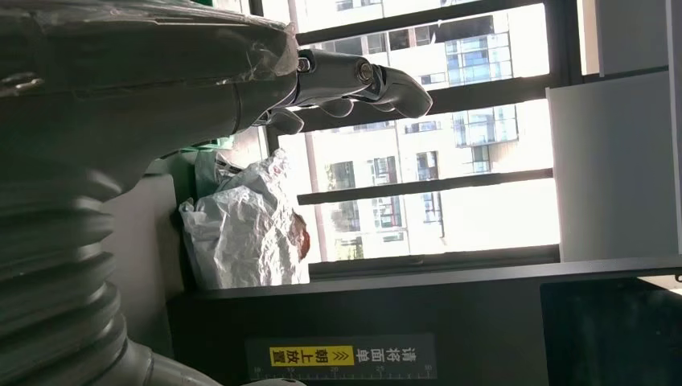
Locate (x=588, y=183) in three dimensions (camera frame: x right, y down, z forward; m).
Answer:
(0.955, -0.049, 1.338)

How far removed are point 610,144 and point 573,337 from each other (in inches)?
53.68

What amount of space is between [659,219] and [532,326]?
141.5 cm

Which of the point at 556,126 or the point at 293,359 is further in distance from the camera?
the point at 556,126

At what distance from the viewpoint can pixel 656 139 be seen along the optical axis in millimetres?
1274

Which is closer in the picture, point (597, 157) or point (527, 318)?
point (527, 318)

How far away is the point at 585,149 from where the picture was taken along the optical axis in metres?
1.340

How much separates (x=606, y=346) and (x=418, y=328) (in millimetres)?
151

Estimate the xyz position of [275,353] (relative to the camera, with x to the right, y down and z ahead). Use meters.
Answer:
(-0.068, 0.157, 0.344)

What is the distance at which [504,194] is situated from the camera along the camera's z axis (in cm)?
154.6

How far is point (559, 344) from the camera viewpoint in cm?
28.9

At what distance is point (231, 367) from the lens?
35.5 centimetres

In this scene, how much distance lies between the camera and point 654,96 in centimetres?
127.6

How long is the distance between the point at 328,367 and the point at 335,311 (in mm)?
56

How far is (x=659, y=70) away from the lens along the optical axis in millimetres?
1279

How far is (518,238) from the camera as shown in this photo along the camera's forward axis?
1.545 m

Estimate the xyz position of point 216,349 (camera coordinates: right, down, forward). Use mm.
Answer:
(-132, 159, 357)

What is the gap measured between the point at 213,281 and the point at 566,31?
163.8cm

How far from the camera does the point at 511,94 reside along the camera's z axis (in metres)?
1.466

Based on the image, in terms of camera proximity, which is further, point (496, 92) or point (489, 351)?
point (496, 92)

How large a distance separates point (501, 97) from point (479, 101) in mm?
88
